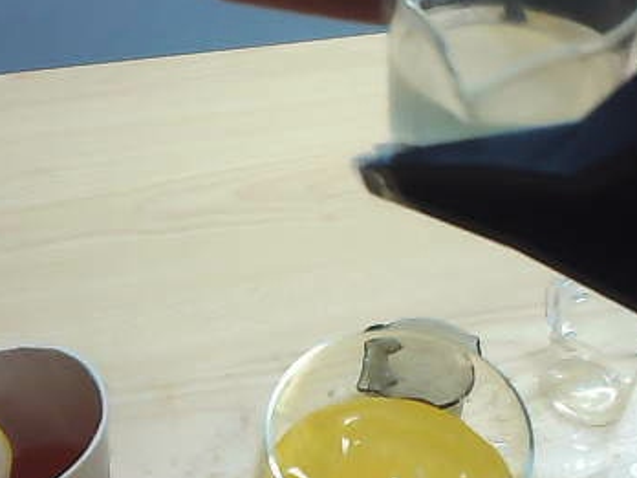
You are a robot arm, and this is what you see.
Question: How far would I have to move to get from point <544, 185> to point <361, 118> in a straight line? Use centimeters. No need to be exact.
Answer: Roughly 49 centimetres

Question: Does point <319, 332> or point <634, 290> sit farther from the camera?
Answer: Point <319, 332>

Question: Is point <361, 118> set back farther from the camera than point <339, 284>? Return a boolean.
Answer: True

